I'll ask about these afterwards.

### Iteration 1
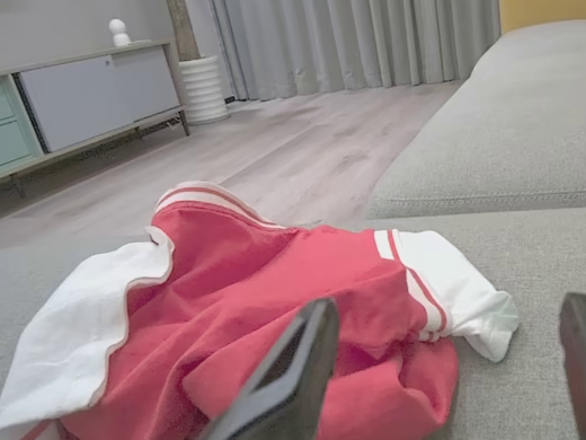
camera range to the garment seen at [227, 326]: 23.6 cm

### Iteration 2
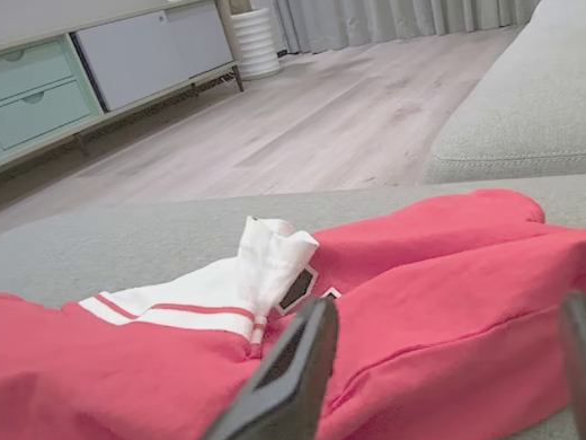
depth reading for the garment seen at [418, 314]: 20.2 cm
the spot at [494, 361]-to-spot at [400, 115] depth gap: 189.0 cm
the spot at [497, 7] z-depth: 337.4 cm

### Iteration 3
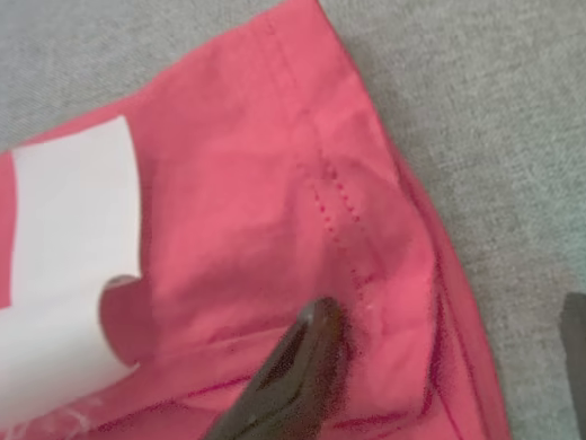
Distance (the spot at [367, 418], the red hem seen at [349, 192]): 4.1 cm
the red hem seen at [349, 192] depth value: 10.5 cm
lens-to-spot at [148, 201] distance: 12.3 cm

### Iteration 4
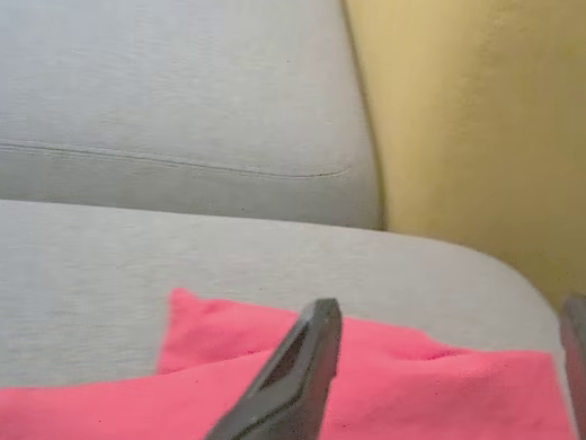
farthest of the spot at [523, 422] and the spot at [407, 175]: the spot at [407, 175]
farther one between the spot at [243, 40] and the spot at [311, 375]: the spot at [243, 40]
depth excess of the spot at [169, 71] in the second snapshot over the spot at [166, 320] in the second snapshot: 255.7 cm

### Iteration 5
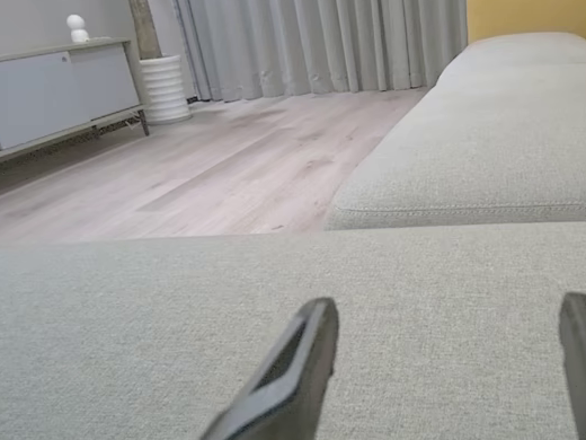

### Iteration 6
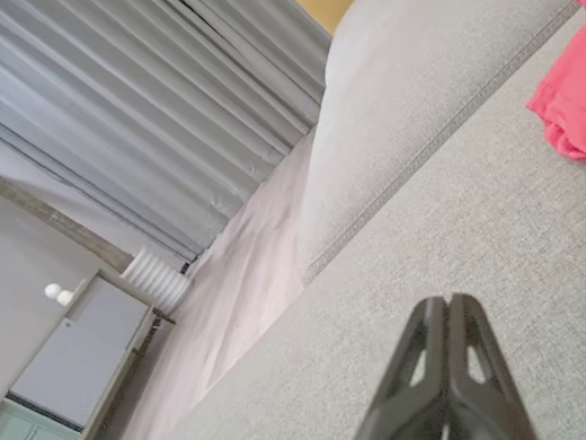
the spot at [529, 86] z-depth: 35.9 cm
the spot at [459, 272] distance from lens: 26.5 cm
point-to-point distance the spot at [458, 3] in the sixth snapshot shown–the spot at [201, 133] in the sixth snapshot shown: 335.0 cm
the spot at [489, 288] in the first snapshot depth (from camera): 27.9 cm
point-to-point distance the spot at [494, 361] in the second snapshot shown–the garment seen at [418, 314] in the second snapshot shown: 3.4 cm
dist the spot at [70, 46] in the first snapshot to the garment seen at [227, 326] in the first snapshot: 318.7 cm
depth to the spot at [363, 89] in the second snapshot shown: 265.9 cm
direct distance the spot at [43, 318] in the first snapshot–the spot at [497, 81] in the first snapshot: 106.0 cm
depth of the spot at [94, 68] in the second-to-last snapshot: 296.2 cm
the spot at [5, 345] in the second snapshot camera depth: 28.6 cm
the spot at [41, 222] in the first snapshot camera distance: 221.5 cm
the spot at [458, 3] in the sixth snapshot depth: 77.3 cm
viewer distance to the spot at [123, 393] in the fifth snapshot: 32.1 cm
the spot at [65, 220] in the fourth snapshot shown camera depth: 38.9 cm
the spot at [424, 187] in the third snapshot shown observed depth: 11.2 cm
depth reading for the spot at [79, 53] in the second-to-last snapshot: 289.0 cm
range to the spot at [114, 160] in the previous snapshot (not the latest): 285.2 cm
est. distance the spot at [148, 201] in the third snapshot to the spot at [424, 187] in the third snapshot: 5.5 cm
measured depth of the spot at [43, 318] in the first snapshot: 29.0 cm
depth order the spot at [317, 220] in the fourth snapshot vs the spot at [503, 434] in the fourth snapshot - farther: the spot at [317, 220] in the fourth snapshot
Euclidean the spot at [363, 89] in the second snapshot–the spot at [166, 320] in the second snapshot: 249.9 cm
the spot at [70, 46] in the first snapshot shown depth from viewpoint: 312.6 cm
